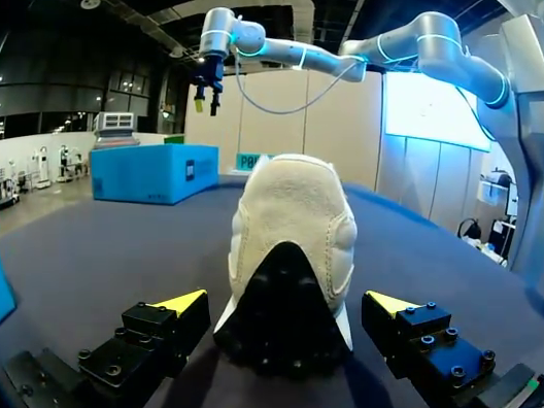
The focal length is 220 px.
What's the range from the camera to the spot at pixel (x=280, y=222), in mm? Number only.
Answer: 93
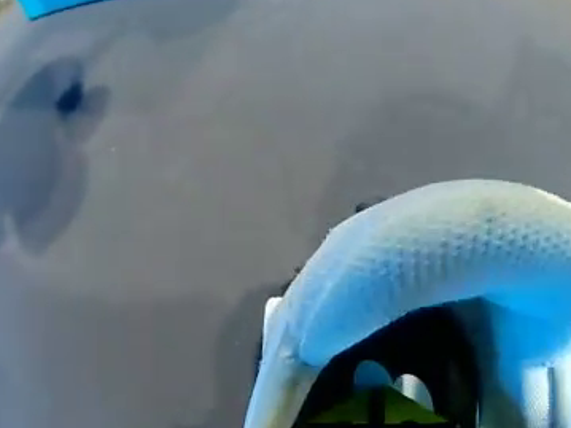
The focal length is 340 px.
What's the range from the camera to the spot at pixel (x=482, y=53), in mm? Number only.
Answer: 201
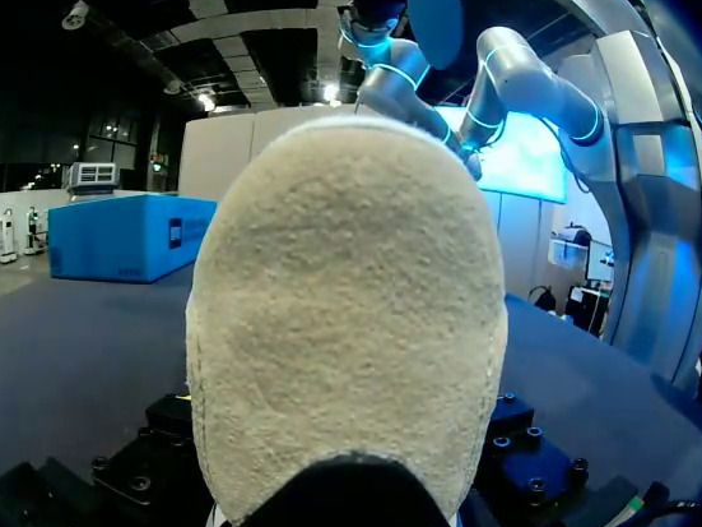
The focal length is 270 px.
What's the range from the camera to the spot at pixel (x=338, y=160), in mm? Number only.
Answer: 48
